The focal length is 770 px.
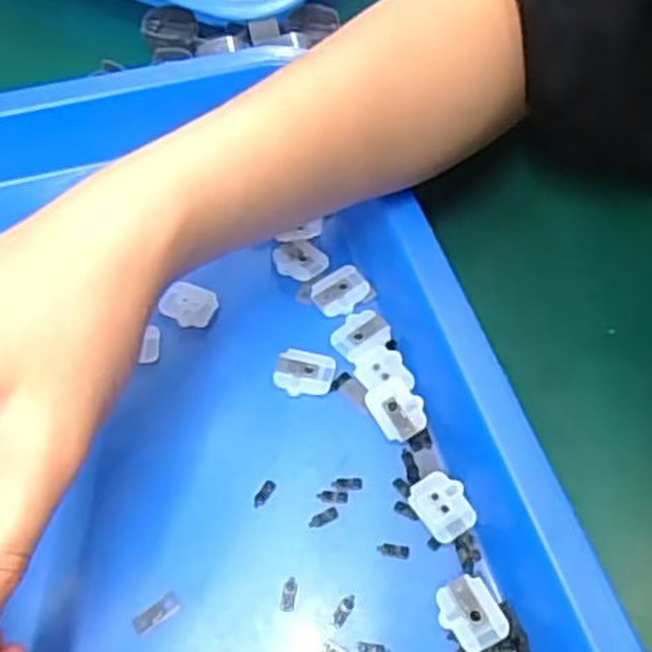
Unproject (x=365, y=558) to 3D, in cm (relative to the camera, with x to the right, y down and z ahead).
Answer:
(1.3, 7.6, 25.0)

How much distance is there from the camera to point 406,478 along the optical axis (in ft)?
0.87

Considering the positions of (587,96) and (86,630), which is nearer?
(86,630)

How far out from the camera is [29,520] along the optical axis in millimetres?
187

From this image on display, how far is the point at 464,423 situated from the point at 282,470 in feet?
0.22

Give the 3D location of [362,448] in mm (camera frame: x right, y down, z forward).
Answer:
(13, 43, 271)

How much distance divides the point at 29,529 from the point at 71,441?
2.3cm

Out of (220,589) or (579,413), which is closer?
(220,589)

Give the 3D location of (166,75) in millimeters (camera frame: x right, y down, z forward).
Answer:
(-69, -109, 339)

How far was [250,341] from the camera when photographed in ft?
0.98

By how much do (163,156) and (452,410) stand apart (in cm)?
13.1

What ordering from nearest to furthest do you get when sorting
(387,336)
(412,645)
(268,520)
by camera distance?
(412,645) → (268,520) → (387,336)

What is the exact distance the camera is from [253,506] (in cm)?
26.1

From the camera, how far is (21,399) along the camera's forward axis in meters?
0.18

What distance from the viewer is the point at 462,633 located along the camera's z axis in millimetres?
231

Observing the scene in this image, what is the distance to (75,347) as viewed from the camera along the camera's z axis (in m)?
0.19

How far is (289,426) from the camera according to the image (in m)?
0.28

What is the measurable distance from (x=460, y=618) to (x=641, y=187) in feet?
0.64

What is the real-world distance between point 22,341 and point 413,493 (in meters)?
0.13

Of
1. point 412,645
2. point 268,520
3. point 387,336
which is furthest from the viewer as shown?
point 387,336

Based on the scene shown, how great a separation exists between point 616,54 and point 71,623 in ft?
0.84

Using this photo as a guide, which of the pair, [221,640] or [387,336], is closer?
[221,640]

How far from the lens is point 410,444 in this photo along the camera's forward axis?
270 millimetres
